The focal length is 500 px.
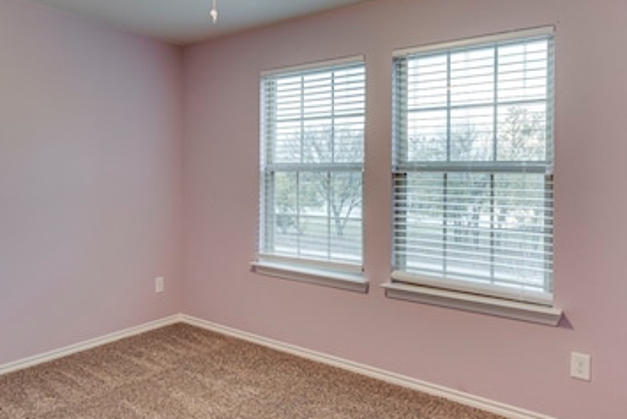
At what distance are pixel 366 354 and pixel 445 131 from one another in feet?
4.84

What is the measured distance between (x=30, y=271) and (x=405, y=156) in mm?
2532

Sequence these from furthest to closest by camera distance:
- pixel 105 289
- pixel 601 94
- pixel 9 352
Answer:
1. pixel 105 289
2. pixel 9 352
3. pixel 601 94

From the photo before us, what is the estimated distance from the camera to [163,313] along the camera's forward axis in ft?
13.5

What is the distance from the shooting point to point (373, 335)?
3.30 metres

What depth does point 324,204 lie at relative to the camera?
355 cm

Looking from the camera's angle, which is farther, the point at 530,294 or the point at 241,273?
the point at 241,273

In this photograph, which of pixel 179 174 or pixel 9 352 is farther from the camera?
pixel 179 174

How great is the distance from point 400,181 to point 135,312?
2277 mm

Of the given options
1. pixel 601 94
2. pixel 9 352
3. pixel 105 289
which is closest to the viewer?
pixel 601 94

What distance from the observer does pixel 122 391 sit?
9.44 ft

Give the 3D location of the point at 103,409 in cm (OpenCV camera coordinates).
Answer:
(-115, 108, 266)

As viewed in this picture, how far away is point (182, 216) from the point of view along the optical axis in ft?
13.9

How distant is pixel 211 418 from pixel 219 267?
1538mm

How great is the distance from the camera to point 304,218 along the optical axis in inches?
144

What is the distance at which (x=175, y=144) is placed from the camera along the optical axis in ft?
13.6

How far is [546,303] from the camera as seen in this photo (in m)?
2.77

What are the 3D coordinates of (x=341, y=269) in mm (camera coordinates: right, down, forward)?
(168, 396, 3454)

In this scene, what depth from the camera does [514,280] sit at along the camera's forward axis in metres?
2.87

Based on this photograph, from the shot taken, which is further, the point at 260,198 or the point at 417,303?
the point at 260,198

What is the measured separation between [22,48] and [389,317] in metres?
2.89

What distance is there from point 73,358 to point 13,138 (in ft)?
5.04

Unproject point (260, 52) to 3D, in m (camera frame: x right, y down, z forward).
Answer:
(-0.41, -1.19, 3.71)
